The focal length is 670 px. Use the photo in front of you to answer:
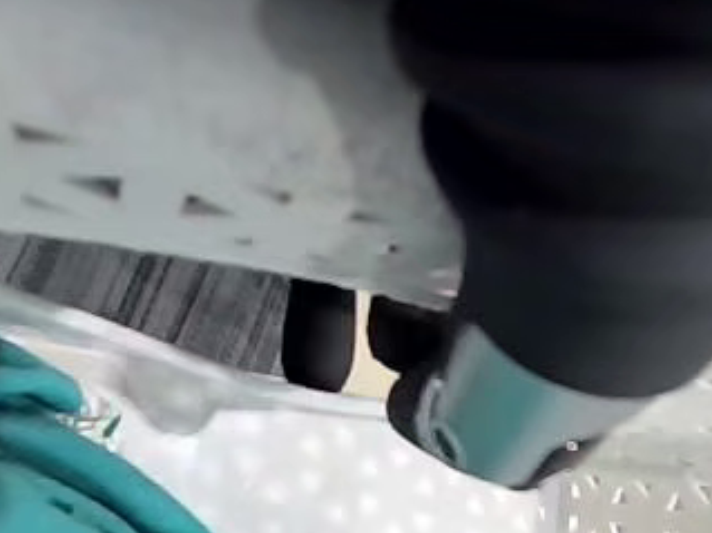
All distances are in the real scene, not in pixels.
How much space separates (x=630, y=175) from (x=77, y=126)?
48 mm

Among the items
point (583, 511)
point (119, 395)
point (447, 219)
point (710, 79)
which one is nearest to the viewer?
point (710, 79)

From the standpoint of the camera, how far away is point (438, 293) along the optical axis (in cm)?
9.3

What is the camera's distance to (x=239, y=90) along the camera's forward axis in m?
0.057

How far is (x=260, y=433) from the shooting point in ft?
0.773

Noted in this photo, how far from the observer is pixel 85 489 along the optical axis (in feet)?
0.497

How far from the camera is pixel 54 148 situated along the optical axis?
6.7 cm

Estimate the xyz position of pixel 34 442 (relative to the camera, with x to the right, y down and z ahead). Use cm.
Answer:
(-7.1, 3.9, 14.4)

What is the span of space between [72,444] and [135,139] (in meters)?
0.112

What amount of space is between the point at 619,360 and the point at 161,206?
5.0 centimetres

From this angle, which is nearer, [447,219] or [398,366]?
[447,219]

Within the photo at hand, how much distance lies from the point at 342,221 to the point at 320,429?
0.616ft

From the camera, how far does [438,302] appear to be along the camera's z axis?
0.319 ft

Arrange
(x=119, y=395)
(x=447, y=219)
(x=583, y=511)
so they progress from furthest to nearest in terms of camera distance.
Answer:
(x=583, y=511) > (x=119, y=395) > (x=447, y=219)

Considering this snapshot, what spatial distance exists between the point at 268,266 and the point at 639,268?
0.048 m

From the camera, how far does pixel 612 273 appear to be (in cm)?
5.6

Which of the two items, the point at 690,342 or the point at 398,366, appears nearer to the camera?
the point at 690,342

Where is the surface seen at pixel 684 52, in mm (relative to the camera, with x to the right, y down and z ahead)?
(21, -14, 45)

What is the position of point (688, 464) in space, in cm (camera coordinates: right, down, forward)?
(11.0, 6.6, 23.8)

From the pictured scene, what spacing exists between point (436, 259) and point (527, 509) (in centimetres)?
23.3

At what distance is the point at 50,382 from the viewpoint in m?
0.150

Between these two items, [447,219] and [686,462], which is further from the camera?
[686,462]

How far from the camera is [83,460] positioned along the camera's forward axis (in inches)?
6.03
